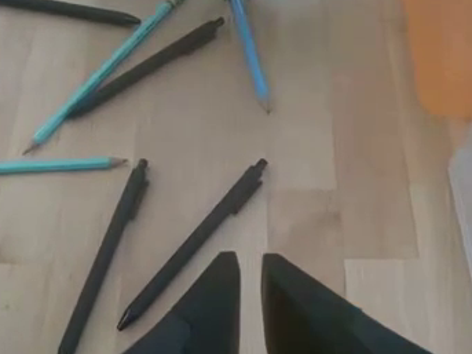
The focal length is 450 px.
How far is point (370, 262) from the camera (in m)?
0.283
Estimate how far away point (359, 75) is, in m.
0.338
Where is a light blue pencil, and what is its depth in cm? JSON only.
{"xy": [48, 130], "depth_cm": 32.8}
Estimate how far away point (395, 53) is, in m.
0.343
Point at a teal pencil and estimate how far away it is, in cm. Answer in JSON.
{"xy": [84, 164], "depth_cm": 31.6}
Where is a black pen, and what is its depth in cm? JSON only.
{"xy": [247, 186], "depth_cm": 30.2}
